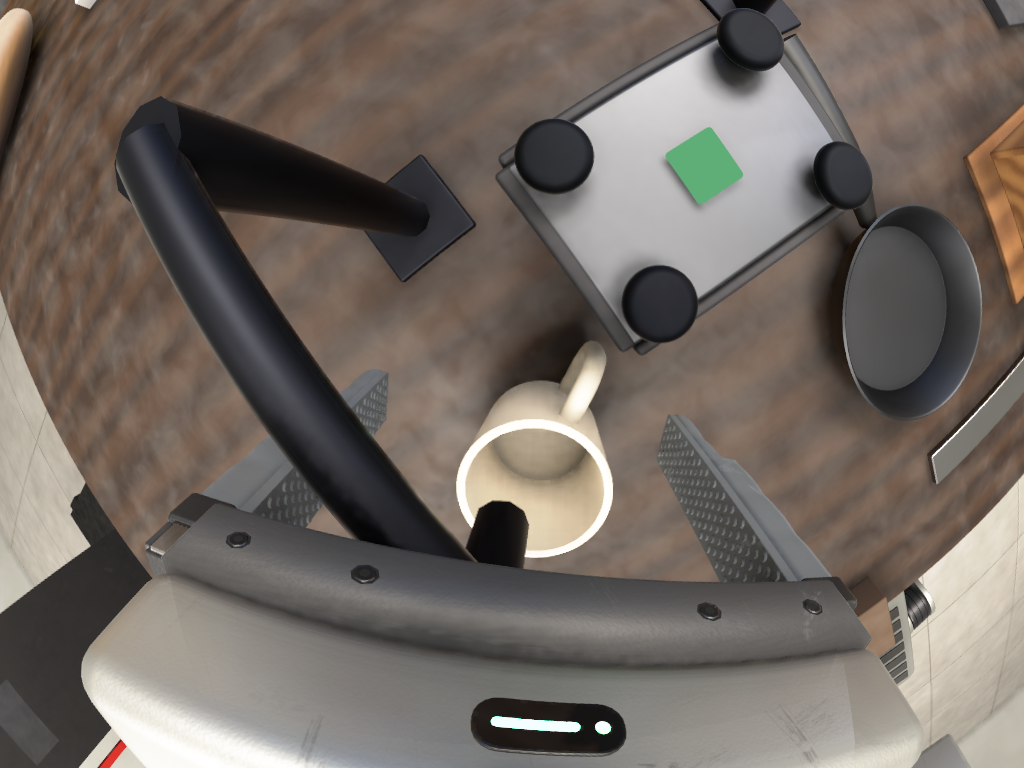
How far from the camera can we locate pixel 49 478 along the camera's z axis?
4.816 feet

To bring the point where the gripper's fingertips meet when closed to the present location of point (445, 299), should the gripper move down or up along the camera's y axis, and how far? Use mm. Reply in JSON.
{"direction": "up", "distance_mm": 69}

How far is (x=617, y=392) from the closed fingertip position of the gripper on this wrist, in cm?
10.2

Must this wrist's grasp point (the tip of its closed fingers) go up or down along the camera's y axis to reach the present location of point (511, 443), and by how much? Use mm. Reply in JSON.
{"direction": "down", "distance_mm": 24}

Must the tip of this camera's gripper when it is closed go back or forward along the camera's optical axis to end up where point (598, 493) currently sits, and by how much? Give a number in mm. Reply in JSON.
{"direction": "forward", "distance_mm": 24}

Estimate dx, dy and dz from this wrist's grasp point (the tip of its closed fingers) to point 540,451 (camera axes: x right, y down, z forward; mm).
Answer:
(12, 29, 90)

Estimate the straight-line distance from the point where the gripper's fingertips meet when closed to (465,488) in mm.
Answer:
49

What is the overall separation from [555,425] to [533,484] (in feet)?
0.332

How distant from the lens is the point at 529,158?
0.438 ft

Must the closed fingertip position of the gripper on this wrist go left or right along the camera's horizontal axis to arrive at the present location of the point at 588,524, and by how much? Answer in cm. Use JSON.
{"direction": "right", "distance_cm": 3.2}

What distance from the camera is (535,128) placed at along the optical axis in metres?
0.131

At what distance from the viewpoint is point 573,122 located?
144 millimetres

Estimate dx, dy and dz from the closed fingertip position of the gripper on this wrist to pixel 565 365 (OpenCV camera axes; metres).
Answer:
(0.027, -0.027, 0.080)

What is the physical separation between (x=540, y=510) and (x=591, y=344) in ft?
0.337

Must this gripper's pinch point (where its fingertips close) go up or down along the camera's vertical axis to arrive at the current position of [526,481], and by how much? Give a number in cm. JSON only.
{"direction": "down", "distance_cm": 4.9}

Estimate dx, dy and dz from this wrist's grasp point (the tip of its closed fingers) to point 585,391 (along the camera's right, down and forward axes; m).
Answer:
(0.028, -0.012, 0.005)

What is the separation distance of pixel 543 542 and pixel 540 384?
9.4cm

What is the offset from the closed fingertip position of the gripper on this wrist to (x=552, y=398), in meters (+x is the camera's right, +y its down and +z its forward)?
(0.015, -0.007, 0.040)

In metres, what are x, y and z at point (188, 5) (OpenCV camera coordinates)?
(-0.290, -0.339, 0.237)

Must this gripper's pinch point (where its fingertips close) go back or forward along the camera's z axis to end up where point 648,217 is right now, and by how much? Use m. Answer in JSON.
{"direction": "back", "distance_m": 0.058}
